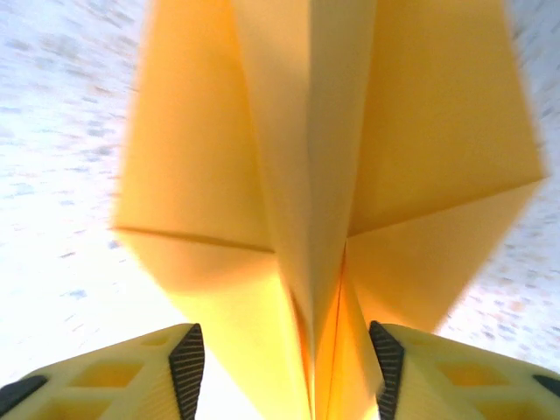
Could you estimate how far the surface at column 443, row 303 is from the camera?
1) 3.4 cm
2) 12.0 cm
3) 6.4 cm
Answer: 2)
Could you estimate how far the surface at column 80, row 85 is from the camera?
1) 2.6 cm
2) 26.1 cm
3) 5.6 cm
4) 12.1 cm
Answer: 4)
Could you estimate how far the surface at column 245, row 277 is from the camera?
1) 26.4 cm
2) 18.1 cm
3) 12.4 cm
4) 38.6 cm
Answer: 3)
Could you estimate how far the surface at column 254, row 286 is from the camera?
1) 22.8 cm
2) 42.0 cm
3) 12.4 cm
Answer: 3)
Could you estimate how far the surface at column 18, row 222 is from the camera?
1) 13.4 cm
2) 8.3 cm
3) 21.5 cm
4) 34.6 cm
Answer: 1)
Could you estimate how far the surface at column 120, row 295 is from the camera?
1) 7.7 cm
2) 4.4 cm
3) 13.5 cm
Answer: 3)
